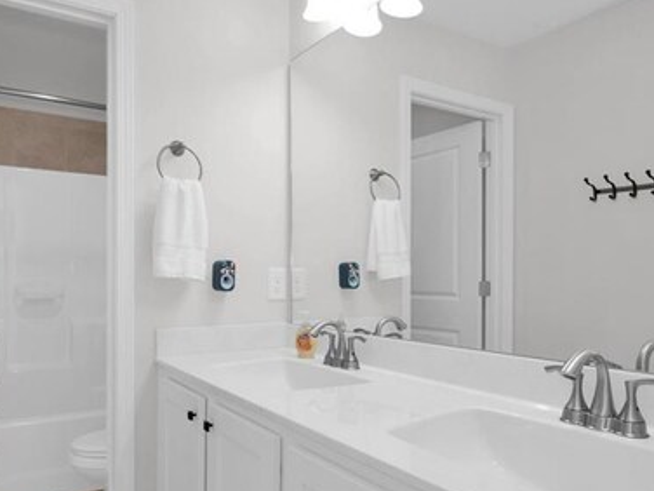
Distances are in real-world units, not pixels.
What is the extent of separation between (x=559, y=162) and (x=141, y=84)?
136cm

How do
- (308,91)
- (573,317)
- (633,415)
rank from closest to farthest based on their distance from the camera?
(633,415) < (573,317) < (308,91)

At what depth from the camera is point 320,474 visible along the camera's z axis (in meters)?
1.03

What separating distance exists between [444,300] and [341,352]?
383 millimetres

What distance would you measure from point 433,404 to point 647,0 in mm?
949

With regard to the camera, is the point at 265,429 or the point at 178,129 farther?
the point at 178,129

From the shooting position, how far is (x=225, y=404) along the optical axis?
1.39 metres

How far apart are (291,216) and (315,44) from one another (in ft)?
2.14

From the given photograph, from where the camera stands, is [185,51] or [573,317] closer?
[573,317]

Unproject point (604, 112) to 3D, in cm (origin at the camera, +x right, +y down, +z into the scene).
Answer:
(59, -28, 123)

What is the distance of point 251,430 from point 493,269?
750 mm

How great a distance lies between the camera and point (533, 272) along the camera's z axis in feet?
4.50

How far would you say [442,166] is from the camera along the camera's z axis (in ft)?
5.36

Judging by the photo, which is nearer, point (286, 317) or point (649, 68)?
point (649, 68)

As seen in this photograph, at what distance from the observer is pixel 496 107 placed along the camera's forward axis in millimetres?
1458

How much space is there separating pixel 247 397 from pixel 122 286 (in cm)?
76

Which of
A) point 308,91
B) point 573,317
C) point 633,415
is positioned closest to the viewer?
point 633,415

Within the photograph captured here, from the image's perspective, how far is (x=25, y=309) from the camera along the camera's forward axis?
284cm

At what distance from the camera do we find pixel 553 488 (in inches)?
40.6

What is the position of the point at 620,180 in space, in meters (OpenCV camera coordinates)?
(0.61, -0.13, 1.19)

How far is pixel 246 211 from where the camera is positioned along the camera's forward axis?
2.10 meters

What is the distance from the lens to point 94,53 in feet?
8.67

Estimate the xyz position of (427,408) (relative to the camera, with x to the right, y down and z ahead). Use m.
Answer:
(0.22, 0.37, 1.24)
